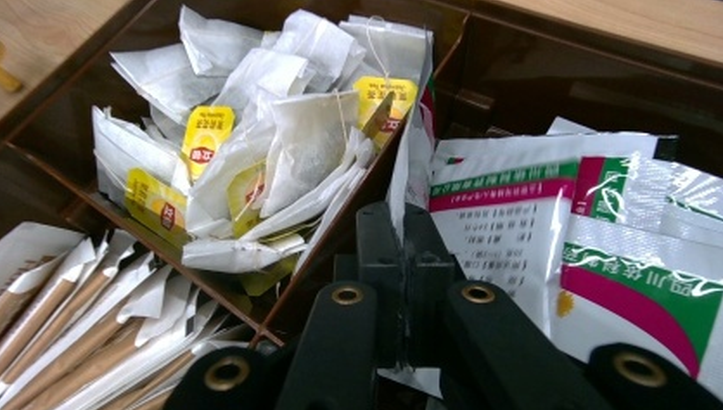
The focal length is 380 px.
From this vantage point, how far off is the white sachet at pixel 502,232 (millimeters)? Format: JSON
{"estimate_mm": 121}
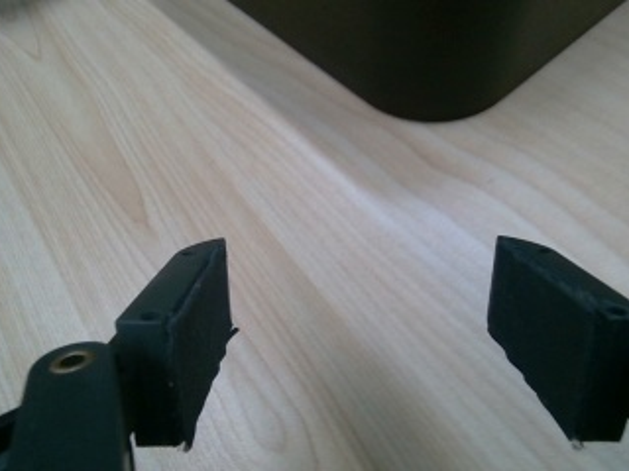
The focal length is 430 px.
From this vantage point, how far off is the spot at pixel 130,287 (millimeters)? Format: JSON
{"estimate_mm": 167}
